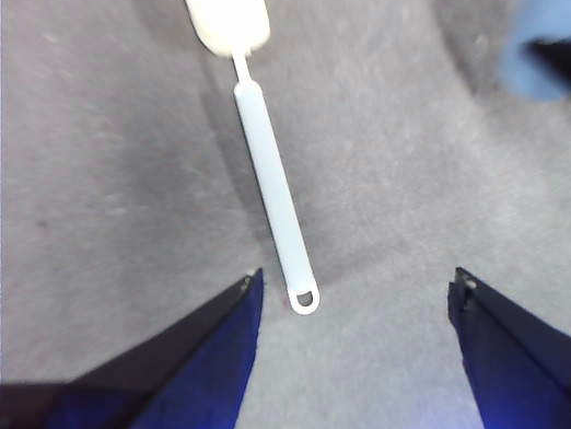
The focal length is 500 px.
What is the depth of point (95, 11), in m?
0.376
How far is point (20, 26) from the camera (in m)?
0.356
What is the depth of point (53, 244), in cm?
31.0
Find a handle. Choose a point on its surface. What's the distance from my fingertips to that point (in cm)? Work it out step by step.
Where the fingertips would meet: at (357, 286), depth ~ 13.3 cm
Handle: at (264, 149), depth ~ 34.8 cm
Ahead = object depth - fingertip depth = 34.8 - 13.3 = 21.5 cm
Right of the fingertips ~ -6.6 cm
Down from the fingertips ~ -5.2 cm
Distance = sqrt(ahead**2 + right**2 + down**2) = sqrt(21.5**2 + (-6.6)**2 + (-5.2)**2) = 23.1 cm
